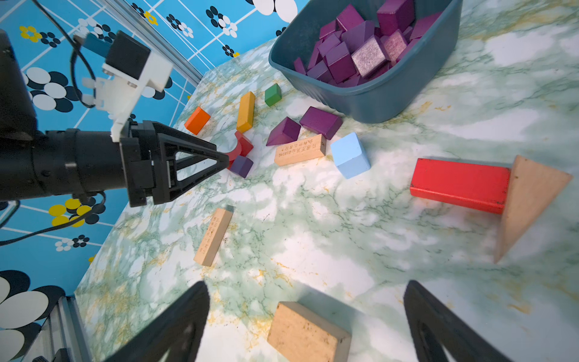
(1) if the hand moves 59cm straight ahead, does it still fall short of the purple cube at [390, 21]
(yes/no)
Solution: no
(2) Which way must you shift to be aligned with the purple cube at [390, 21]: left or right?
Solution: right
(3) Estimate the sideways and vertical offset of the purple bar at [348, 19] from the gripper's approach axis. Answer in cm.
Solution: 6.8cm right, 15.0cm up
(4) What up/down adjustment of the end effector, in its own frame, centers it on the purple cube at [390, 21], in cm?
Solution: 13.6cm up
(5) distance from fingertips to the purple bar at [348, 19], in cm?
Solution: 35.1cm
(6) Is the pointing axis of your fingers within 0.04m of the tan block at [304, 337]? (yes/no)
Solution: no
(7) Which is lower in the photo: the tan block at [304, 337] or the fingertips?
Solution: the tan block at [304, 337]
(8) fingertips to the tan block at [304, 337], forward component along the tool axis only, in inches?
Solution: 0.9in
